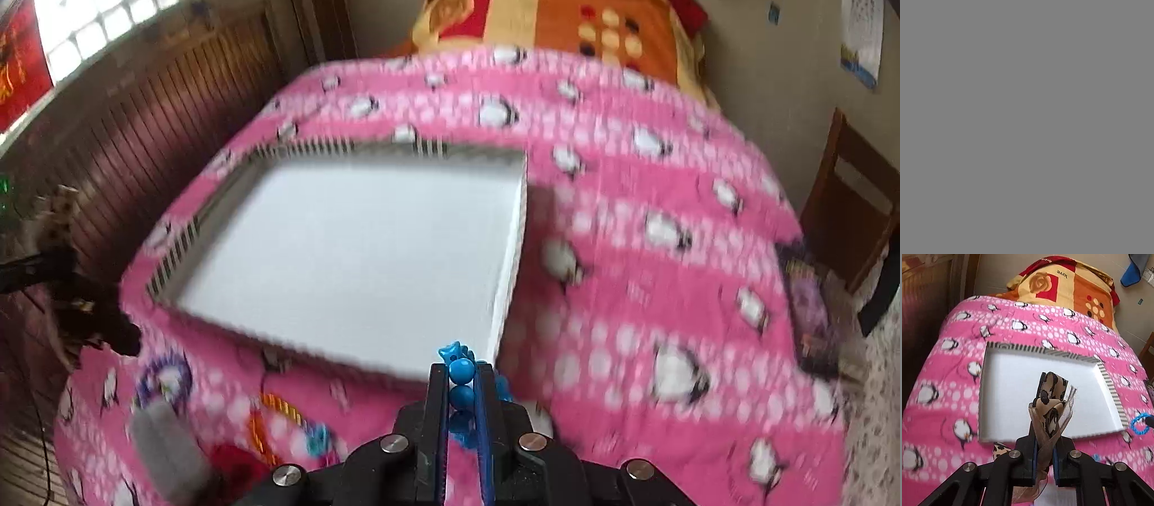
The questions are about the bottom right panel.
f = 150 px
Pick the farther one: pixel (1147, 437) or pixel (933, 426).
=> Pixel (1147, 437)
Estimate, in the real 3D scene, the distance from pixel (1006, 464) to the striped white-floored box at (1112, 392).
=> About 37.9 cm
Please tell me the depth of the striped white-floored box at (1112, 392) as seen from the camera.
=> About 35.6 cm
